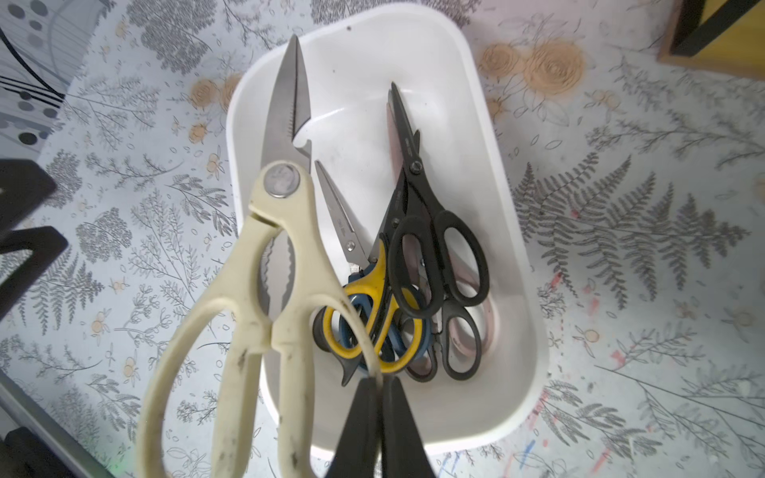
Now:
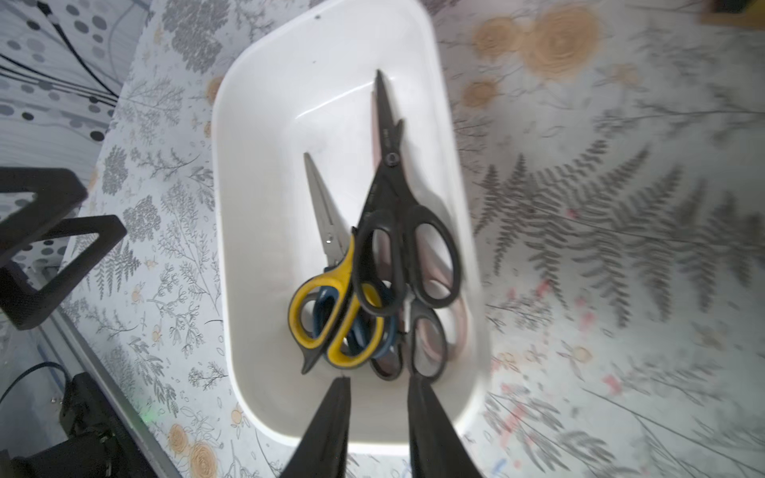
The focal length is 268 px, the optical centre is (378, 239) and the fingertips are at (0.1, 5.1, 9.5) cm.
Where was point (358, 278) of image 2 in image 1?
[396, 282]
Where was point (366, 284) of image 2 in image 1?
[403, 288]
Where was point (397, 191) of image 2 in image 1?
[423, 197]
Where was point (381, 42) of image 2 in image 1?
[401, 56]
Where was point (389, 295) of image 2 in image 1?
[421, 298]
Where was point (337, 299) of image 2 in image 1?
[372, 305]
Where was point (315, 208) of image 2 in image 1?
[332, 216]
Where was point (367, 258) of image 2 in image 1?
[399, 263]
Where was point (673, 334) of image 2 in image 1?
[660, 310]
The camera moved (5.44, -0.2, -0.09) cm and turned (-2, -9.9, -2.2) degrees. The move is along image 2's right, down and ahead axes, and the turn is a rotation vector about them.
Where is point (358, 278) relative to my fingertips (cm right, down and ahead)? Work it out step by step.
Match in image 1: (396, 282)
Lens distortion: small
Corrected for the turn = (396, 282) rotated by (2, 9.9, 2.2) degrees = (442, 275)
Disparity in x = 442 - 358 = 84 px
Pixels from centre = 442 - 378 = 64 px
Depth = (focal length * move right - pixels from centre * move ahead) / disparity = (268 * 5.44 - 64 * (-0.09)) / 84 = (1457.92 - (-5.76)) / 84 = 1463.68 / 84 = 17.4 cm
Right of the camera = (x - centre x) * depth / focal length = (358 - 378) * 17.4 / 268 = -1.3 cm
Down from the camera = (y - centre y) * depth / focal length = (278 - 239) * 17.4 / 268 = 2.5 cm
Offset = (right, down, depth) - fingertips = (-1.3, 2.5, 17.4) - (0.1, 5.1, 9.5) = (-1.4, -2.6, 7.9) cm
Would the fingertips close on that exact spot? no
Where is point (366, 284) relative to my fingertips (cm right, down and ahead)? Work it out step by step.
Match in image 1: (403, 288)
Lens distortion: small
Corrected for the turn = (403, 288) rotated by (2, 9.9, 2.2) degrees = (449, 282)
Disparity in x = 449 - 366 = 83 px
Pixels from centre = 449 - 378 = 71 px
Depth = (focal length * move right - pixels from centre * move ahead) / disparity = (268 * 5.44 - 71 * (-0.09)) / 83 = (1457.92 - (-6.39)) / 83 = 1464.31 / 83 = 17.6 cm
Right of the camera: about -0.8 cm
Down from the camera: about 2.8 cm
Offset = (right, down, depth) - fingertips = (-0.8, 2.8, 17.6) - (0.1, 5.1, 9.5) = (-0.9, -2.3, 8.1) cm
Would the fingertips close on that exact spot? no
